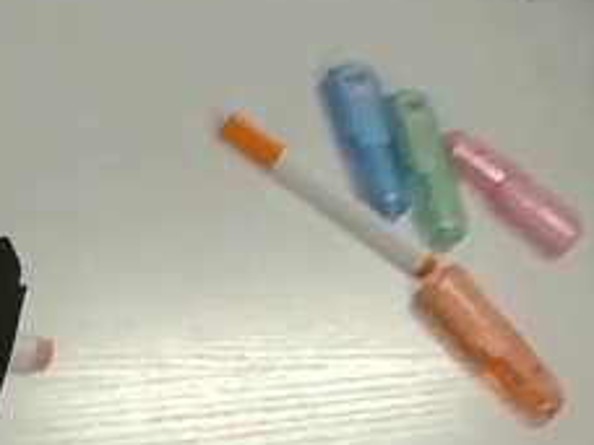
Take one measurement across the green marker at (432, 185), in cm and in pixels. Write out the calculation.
Actual size ~ 8.4 cm
Edge pixels: (408, 92), (448, 248)
Apparent size = sqrt((448 - 408)**2 + (248 - 92)**2) = 161 px
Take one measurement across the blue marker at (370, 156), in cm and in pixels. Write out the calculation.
Actual size ~ 8.2 cm
Edge pixels: (344, 66), (387, 216)
Apparent size = sqrt((387 - 344)**2 + (216 - 66)**2) = 156 px
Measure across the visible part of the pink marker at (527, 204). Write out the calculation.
Actual size ~ 8.5 cm
Edge pixels: (448, 134), (571, 243)
Apparent size = sqrt((571 - 448)**2 + (243 - 134)**2) = 164 px
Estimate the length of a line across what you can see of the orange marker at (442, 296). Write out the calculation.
Actual size ~ 19.8 cm
Edge pixels: (254, 123), (561, 405)
Apparent size = sqrt((561 - 254)**2 + (405 - 123)**2) = 417 px
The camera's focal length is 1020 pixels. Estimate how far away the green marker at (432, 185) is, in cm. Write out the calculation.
Depth = focal length * actual size / apparent size = 1020 * 8.4 / 161 = 53.2 cm
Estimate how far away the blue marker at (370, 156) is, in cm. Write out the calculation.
Depth = focal length * actual size / apparent size = 1020 * 8.2 / 156 = 53.6 cm
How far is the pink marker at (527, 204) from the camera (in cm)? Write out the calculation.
Depth = focal length * actual size / apparent size = 1020 * 8.5 / 164 = 52.9 cm
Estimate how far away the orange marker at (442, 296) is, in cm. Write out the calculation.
Depth = focal length * actual size / apparent size = 1020 * 19.8 / 417 = 48.4 cm
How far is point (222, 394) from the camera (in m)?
0.424
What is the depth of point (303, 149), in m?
0.502
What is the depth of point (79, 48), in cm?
48.1
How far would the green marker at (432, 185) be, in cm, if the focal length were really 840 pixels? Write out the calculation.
Depth = focal length * actual size / apparent size = 840 * 8.4 / 161 = 43.8 cm
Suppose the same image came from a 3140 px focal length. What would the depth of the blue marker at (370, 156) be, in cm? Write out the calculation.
Depth = focal length * actual size / apparent size = 3140 * 8.2 / 156 = 165.1 cm
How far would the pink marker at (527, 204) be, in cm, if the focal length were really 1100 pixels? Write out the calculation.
Depth = focal length * actual size / apparent size = 1100 * 8.5 / 164 = 57.0 cm
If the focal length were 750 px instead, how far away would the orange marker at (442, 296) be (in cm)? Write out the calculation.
Depth = focal length * actual size / apparent size = 750 * 19.8 / 417 = 35.6 cm
